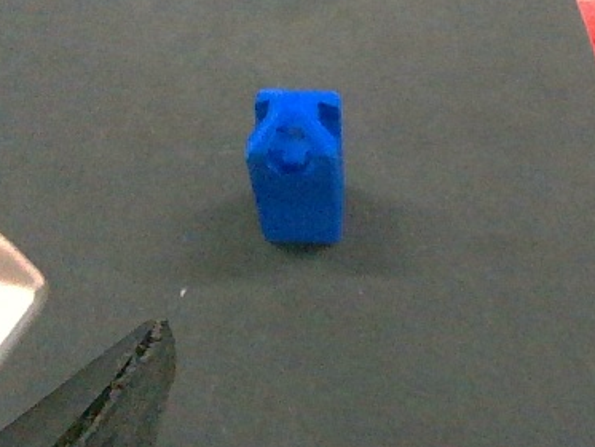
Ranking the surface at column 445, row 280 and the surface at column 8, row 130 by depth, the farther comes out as the surface at column 8, row 130.
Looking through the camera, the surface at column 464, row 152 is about 41 centimeters away.
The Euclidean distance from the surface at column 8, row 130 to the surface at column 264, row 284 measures 22 centimeters.
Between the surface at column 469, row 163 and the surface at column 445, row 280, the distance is 9 centimeters.
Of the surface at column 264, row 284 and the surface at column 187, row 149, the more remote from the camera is the surface at column 187, row 149.
